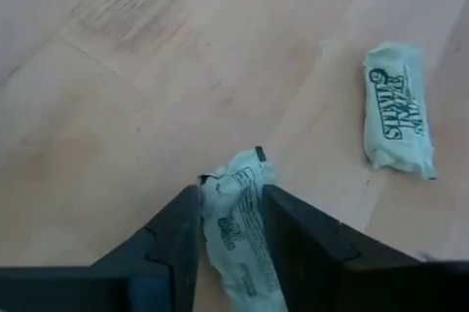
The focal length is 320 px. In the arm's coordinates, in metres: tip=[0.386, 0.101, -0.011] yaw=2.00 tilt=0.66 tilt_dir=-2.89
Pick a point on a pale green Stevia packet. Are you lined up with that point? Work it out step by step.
Pale green Stevia packet: pixel (234, 217)
Spot straight below the gripper: (228, 195)
Offset right in the image ≈ -0.002 m
Offset up in the image ≈ -0.008 m
Image right, in the arm's axes = (cos(yaw), sin(yaw)) = (cos(2.00), sin(2.00)) = (-0.416, 0.909)
Image up, in the arm's axes = (-sin(yaw), cos(yaw)) = (-0.909, -0.416)
Move = offset right × image right + offset up × image up = -0.002 × (-0.416, 0.909) + (-0.008) × (-0.909, -0.416) = (0.008, 0.002) m
Target = tip + move = (0.386, 0.101) + (0.008, 0.002) = (0.394, 0.103) m
Distance to move = √(0.008² + 0.002²) = 0.008 m
Lined up (within 0.02 m)? 0.008 < 0.02, so yes
